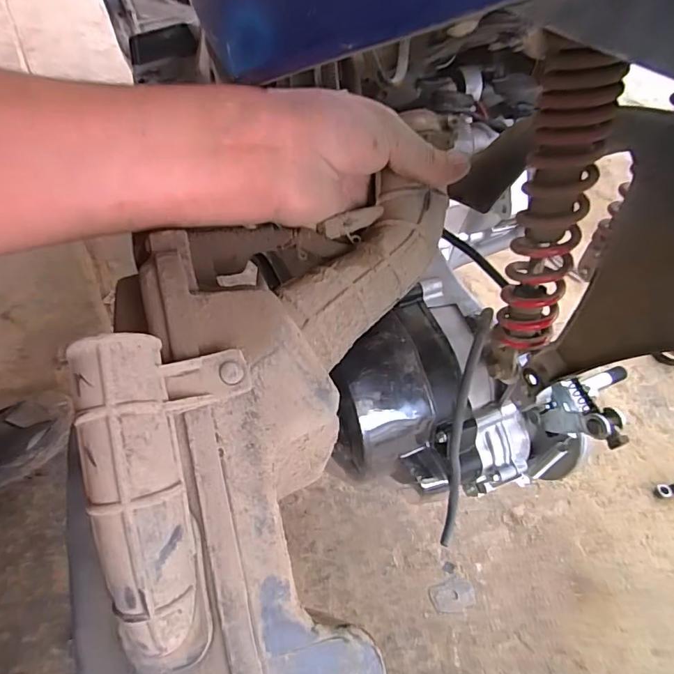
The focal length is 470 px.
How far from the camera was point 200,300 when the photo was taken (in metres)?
0.23

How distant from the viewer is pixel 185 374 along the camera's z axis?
206 millimetres

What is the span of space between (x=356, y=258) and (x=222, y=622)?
0.21 metres

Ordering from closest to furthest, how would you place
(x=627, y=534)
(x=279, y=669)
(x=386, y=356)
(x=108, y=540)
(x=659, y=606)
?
(x=108, y=540), (x=279, y=669), (x=386, y=356), (x=659, y=606), (x=627, y=534)

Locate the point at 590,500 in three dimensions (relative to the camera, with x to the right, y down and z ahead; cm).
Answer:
(35.2, 23.1, 64.0)

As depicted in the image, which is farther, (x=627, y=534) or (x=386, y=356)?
(x=627, y=534)

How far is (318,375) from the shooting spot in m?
0.23

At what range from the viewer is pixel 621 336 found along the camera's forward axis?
28.8 cm

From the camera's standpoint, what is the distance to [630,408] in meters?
0.75

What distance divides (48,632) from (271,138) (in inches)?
21.77

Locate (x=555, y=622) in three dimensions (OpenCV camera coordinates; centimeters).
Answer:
(25.9, 34.2, 53.0)

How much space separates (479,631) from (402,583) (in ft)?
0.33

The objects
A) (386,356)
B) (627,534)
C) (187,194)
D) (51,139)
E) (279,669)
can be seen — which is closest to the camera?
(279,669)

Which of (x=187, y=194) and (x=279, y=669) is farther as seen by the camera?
(x=187, y=194)

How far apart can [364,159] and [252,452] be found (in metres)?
0.18

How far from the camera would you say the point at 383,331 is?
0.38 metres

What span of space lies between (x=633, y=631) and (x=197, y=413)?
0.61m

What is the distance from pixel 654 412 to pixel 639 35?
762 mm

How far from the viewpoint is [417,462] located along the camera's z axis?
37.9 centimetres

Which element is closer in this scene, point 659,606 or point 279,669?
point 279,669

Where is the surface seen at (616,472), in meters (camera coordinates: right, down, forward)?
(0.404, 0.199, 0.671)

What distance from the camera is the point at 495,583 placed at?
55.9cm

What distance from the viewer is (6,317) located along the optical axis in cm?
79.1
